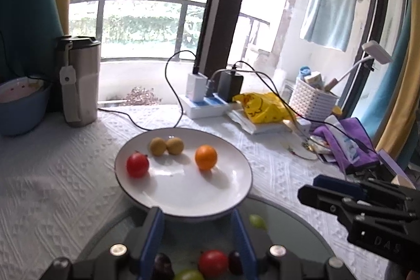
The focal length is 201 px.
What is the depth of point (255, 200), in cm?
26.3
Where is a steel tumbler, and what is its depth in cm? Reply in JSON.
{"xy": [80, 81], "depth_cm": 27.2}
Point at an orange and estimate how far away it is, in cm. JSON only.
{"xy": [206, 157], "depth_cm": 27.4}
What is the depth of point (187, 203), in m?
0.23
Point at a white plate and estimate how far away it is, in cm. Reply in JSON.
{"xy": [197, 200], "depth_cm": 24.1}
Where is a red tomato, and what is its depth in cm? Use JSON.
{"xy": [137, 165], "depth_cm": 24.1}
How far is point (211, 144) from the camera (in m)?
0.32
